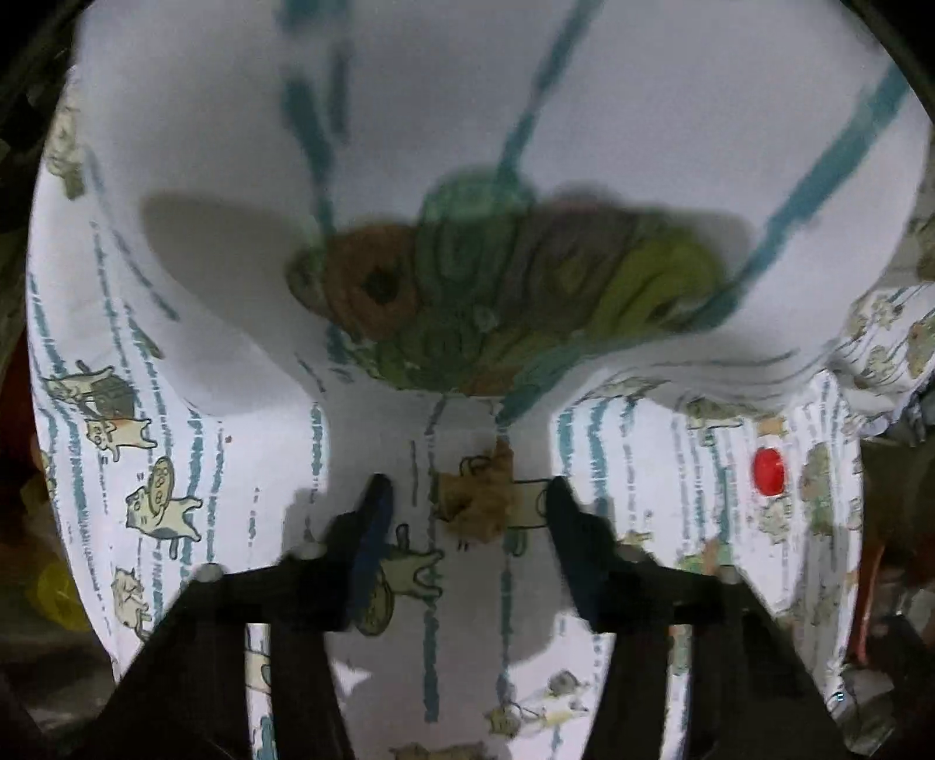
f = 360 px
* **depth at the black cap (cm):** Black cap not found.
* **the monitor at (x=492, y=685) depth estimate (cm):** No monitor in this image.
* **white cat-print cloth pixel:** (x=234, y=468)
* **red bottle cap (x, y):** (x=767, y=471)
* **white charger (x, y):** Can't see any white charger.
